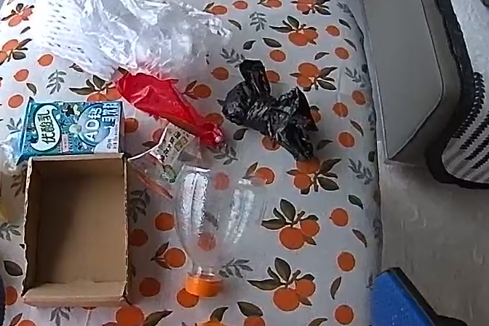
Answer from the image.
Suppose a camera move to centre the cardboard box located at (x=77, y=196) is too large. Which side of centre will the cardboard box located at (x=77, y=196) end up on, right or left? right
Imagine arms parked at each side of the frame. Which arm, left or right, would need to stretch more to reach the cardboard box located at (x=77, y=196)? right
